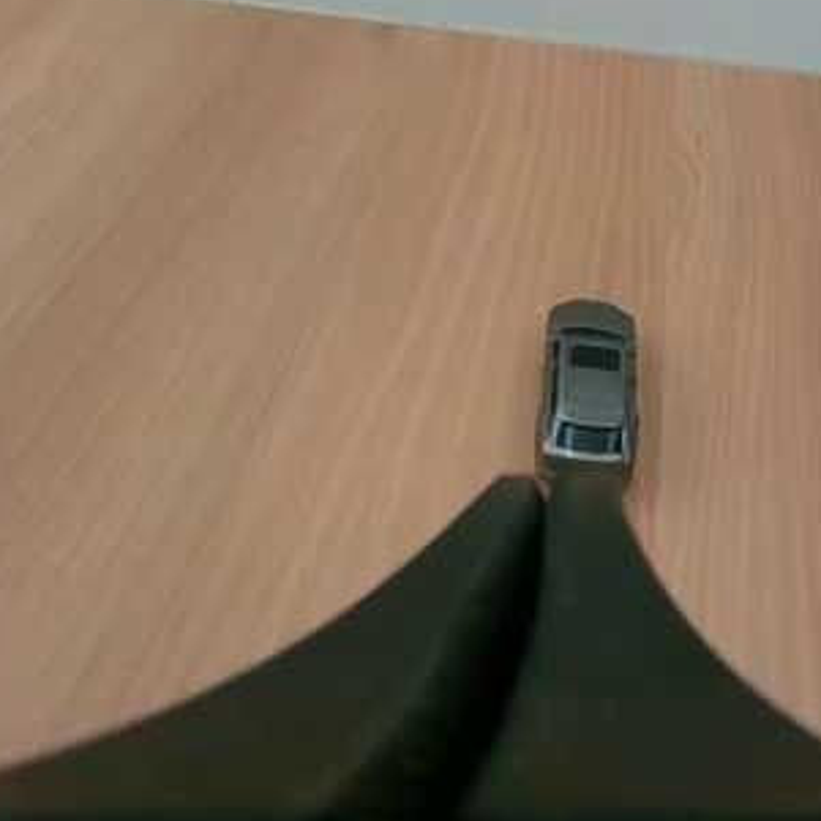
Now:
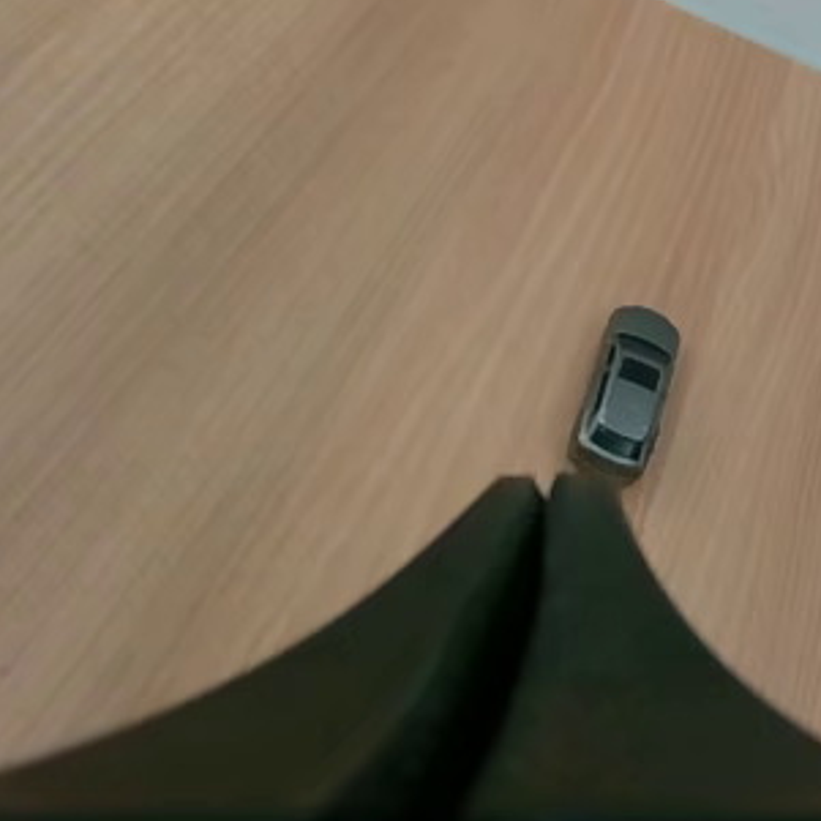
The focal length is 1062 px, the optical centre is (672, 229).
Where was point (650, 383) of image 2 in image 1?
[611, 365]
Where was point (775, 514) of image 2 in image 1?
[809, 477]
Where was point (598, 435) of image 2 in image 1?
[564, 432]
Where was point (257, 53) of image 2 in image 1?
[74, 175]
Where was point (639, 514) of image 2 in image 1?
[644, 520]
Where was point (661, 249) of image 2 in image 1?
[587, 251]
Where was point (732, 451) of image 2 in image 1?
[734, 426]
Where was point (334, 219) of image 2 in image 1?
[193, 310]
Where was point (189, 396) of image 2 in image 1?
[35, 536]
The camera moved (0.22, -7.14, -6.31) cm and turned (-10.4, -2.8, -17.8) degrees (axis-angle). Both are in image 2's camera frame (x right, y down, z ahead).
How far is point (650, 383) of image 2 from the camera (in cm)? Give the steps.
Same point in image 1: (611, 365)
Lens distortion: small
Corrected for the turn = (611, 365) rotated by (10.4, 2.8, 17.8) degrees = (654, 157)
Disparity in y = 157 − 383 = -226 px
Pixels from centre = 157 − 229 = -72 px
Depth = (focal length × move down − pixels from centre × move ahead) ÷ disparity = (1062 × (-7.14) − (-72) × (-6.31)) ÷ (-226) = (-7582.68 − 454.32) ÷ (-226) = -8037 ÷ (-226) = 35.6 cm
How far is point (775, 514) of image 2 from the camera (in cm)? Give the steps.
Same point in image 1: (809, 477)
Lens distortion: small
Corrected for the turn = (809, 477) rotated by (10.4, 2.8, 17.8) degrees = (805, 321)
Disparity in y = 321 − 514 = -193 px
Pixels from centre = 321 − 229 = 92 px
Depth = (focal length × move down − pixels from centre × move ahead) ÷ disparity = (1062 × (-7.14) − 92 × (-6.31)) ÷ (-193) = (-7582.68 − (-580.52)) ÷ (-193) = -7002.16 ÷ (-193) = 36.3 cm
